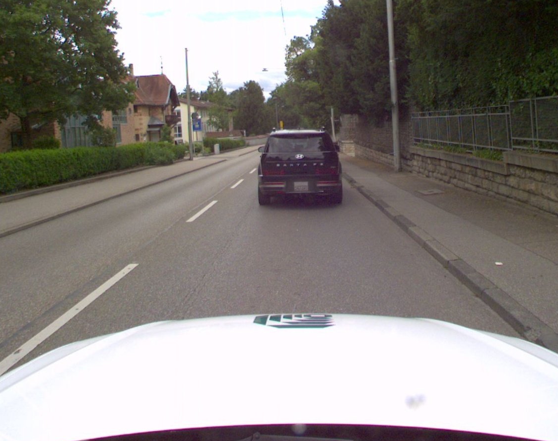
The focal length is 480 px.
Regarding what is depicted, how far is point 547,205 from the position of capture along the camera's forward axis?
23.8 feet

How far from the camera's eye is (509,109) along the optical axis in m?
8.28

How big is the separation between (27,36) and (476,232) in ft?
60.2

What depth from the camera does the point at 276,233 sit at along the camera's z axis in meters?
7.90

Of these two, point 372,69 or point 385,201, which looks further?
point 372,69

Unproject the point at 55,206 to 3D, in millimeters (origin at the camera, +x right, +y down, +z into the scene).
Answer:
(-6068, -428, 13341)

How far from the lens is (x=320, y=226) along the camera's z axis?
27.6 feet

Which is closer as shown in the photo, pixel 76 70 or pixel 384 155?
pixel 384 155

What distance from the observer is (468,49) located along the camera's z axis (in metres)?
9.54

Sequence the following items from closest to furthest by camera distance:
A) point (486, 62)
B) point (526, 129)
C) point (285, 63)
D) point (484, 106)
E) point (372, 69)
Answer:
point (526, 129) < point (486, 62) < point (484, 106) < point (372, 69) < point (285, 63)

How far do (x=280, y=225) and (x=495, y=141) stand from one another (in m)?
4.54

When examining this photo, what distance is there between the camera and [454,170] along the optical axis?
11.4m

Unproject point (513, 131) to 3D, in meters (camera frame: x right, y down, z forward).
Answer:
(4.20, -1.57, 8.40)

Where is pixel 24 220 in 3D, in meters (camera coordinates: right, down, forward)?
(-5.65, -0.05, 10.99)

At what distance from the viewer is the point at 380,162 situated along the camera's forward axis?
2172cm

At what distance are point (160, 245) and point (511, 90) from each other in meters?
6.21

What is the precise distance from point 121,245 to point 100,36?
16863 mm

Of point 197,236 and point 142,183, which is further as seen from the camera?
point 142,183

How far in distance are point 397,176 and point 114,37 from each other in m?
16.4

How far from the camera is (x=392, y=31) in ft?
56.3

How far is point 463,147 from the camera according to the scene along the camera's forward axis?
10.9 metres

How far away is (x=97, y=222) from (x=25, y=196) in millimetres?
6752

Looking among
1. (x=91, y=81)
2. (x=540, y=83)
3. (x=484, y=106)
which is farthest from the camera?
(x=91, y=81)
